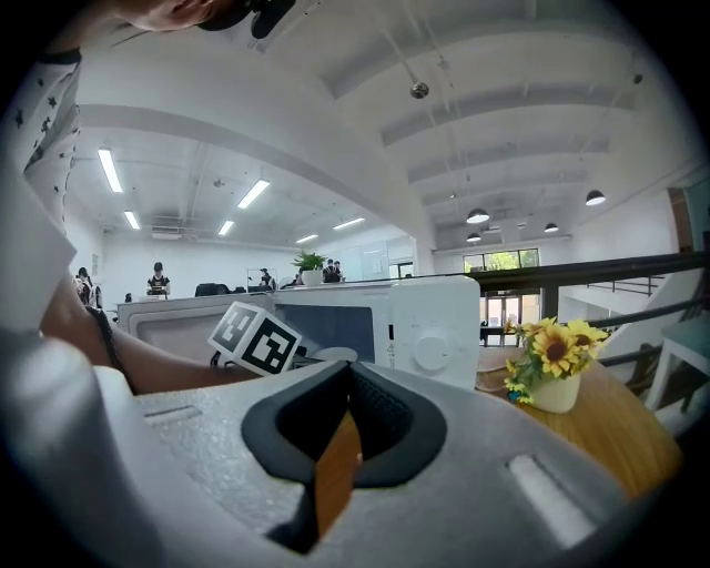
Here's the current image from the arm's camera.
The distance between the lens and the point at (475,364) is 0.14 metres.
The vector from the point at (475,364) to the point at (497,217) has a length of 6.54 metres.
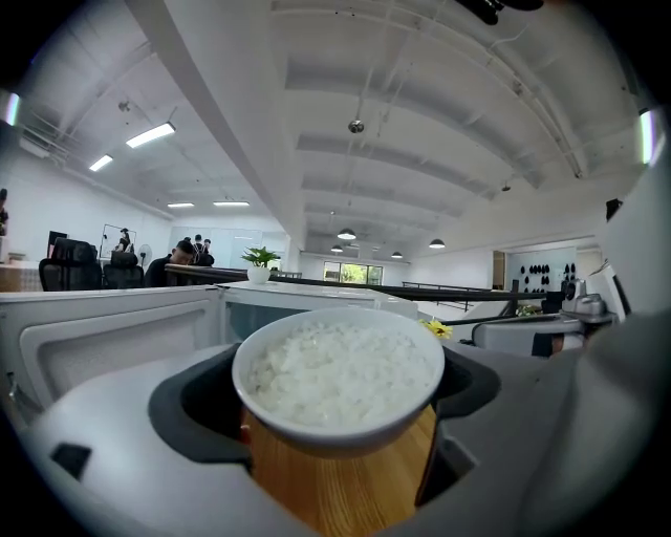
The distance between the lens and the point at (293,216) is 3.78 metres.
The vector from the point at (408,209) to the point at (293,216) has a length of 3.53 metres.
